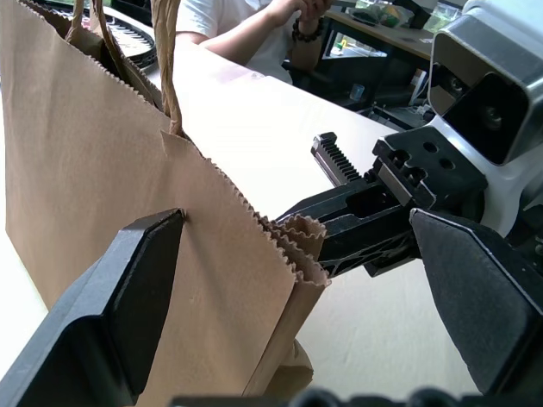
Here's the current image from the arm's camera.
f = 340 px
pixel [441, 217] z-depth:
4 in
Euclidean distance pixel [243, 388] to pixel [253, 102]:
17 in
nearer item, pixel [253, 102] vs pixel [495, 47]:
pixel [495, 47]
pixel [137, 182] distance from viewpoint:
5 in
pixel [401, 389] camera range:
8 in
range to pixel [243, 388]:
4 in
